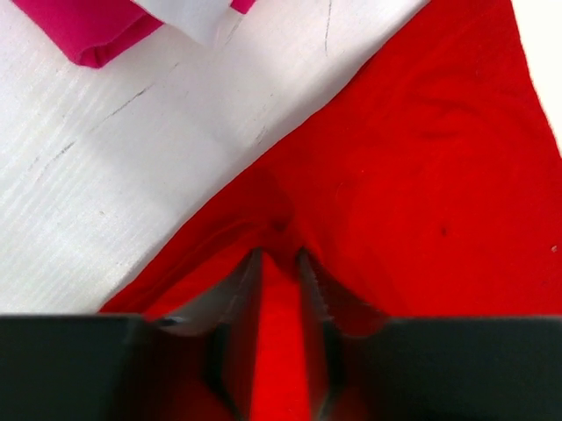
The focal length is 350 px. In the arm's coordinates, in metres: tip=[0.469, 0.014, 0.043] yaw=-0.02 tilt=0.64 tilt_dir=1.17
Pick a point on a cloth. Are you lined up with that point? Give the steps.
Cloth: at (420, 184)
Going straight down, the gripper lands at: (265, 234)
Offset right in the picture: about 0.090 m
Offset up in the picture: about 0.021 m
Picture right, in the arm's axes = (cos(yaw), sin(yaw)) = (cos(-0.02), sin(-0.02)) = (1.000, -0.020)
Picture up, in the arm's axes = (-sin(yaw), cos(yaw)) = (0.020, 1.000)
Move = offset right * picture right + offset up * picture up = 0.090 * (1.000, -0.020) + 0.021 * (0.020, 1.000) = (0.090, 0.019) m
Target = tip + move = (0.469, 0.014) + (0.090, 0.019) = (0.559, 0.033) m
Length of the move = sqrt(0.090^2 + 0.019^2) = 0.092 m
Lined up (within 0.02 m)? 0.092 >= 0.02, so no
